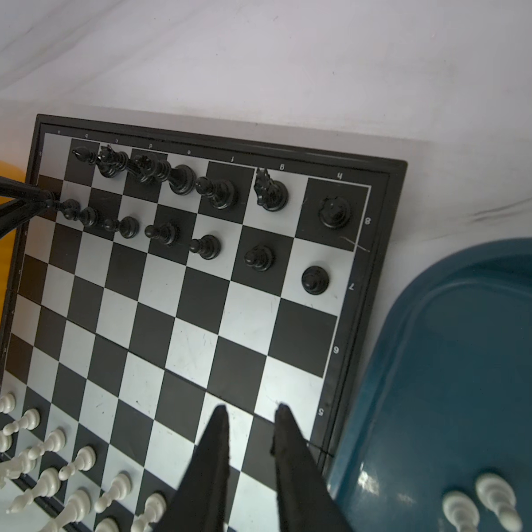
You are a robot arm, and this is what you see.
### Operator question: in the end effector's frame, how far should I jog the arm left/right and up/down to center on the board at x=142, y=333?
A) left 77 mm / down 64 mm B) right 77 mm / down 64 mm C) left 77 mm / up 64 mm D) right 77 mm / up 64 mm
A

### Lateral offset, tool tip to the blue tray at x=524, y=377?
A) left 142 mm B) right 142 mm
B

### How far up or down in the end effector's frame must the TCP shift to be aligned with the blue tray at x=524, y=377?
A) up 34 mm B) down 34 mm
B

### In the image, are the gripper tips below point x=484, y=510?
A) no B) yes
A

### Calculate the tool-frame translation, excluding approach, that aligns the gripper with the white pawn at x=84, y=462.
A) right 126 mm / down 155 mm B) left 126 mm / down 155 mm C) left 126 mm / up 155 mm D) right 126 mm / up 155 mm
B

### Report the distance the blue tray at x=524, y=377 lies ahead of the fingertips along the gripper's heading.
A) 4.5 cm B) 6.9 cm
A

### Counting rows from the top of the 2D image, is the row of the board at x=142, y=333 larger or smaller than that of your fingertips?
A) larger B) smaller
B

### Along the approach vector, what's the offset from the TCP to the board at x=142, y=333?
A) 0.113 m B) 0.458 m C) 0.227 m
A

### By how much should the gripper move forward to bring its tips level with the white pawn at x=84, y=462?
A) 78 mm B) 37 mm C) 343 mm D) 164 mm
A

